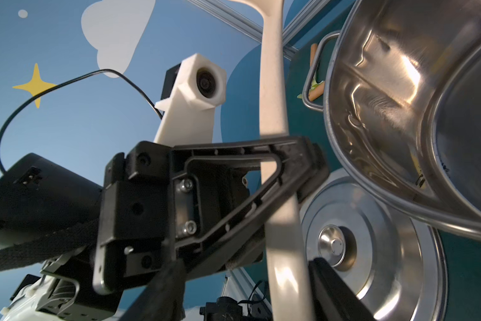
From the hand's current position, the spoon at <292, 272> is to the right.
